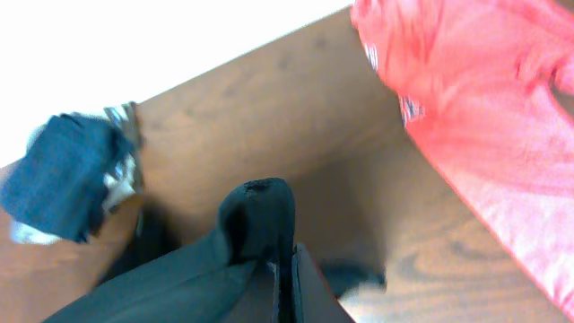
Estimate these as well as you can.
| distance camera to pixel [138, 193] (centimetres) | 63.3 |
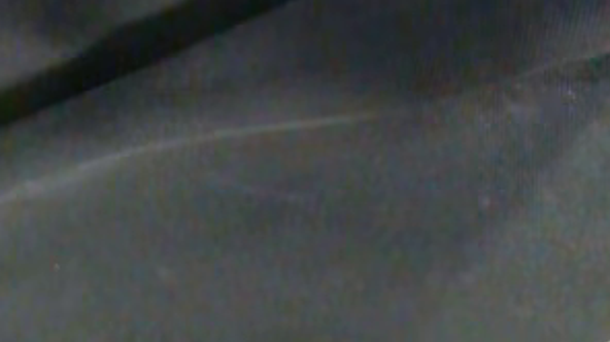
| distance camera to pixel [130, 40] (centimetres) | 15.8 |
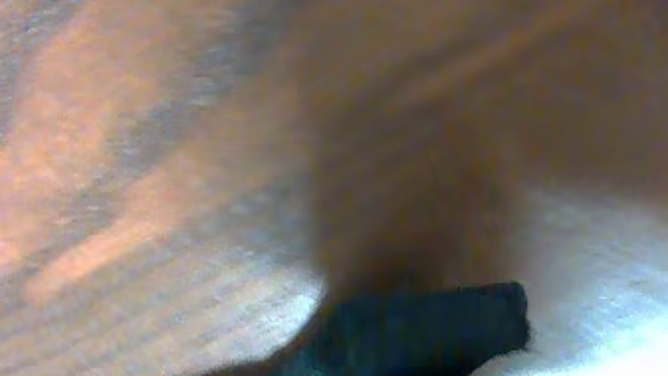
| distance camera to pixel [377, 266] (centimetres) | 9.9 |
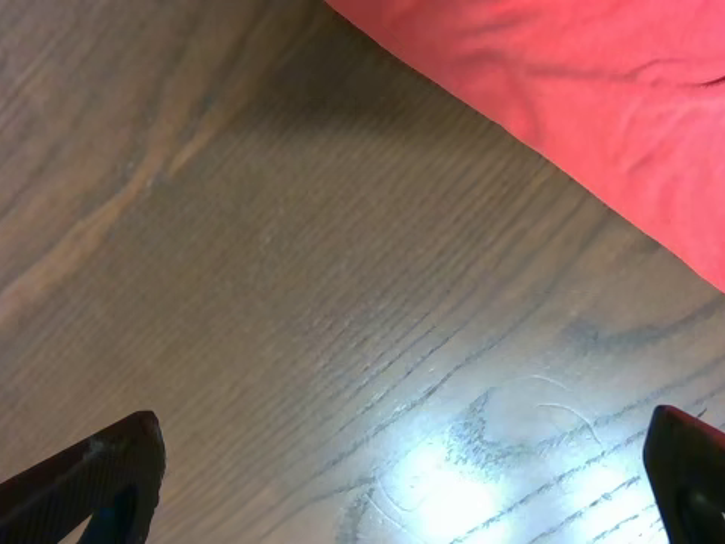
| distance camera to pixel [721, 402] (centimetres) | 21.2 |
